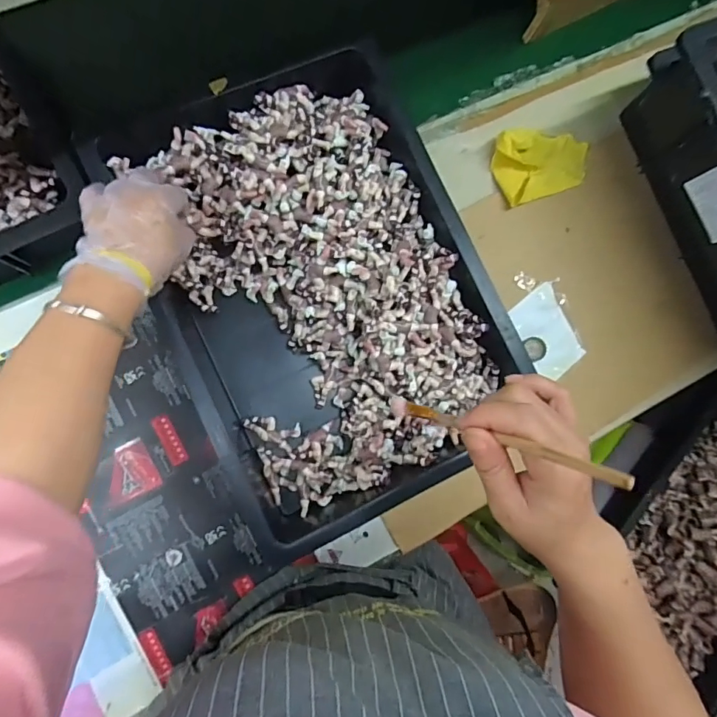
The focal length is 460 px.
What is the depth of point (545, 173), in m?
0.562
